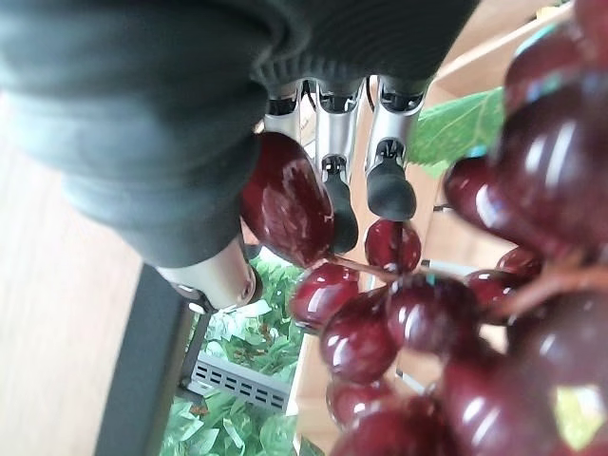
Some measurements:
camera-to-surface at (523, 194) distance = 66 mm
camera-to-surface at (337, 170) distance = 161 mm
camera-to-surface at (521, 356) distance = 65 mm
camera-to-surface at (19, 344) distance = 105 mm
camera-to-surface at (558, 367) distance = 61 mm
